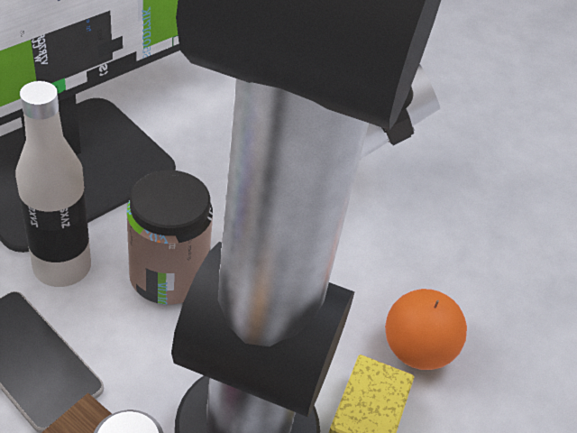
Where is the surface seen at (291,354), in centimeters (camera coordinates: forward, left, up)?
(55.7, -0.2, -9.4)

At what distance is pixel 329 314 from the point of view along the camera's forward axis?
565mm

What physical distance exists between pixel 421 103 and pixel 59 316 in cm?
43.4

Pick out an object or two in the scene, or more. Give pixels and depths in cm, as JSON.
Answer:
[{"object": "jar", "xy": [168, 234], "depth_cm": 75.4}]

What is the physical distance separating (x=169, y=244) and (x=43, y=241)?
0.126m

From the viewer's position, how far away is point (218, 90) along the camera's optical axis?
1.077m

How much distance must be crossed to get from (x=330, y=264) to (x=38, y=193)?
33.1cm

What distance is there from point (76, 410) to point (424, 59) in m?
0.733

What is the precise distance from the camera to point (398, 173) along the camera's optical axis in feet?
3.316

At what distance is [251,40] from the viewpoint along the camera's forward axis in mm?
367

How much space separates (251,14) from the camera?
14.20 inches

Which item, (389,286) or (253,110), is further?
(389,286)

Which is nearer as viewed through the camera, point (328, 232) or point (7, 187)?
point (328, 232)

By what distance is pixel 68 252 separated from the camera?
0.801 meters

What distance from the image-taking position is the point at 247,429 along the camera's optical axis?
65.1cm

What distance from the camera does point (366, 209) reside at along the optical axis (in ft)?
3.157

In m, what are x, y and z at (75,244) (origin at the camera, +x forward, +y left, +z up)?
(0.800, 0.210, -0.028)

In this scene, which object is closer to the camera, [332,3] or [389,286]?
[332,3]
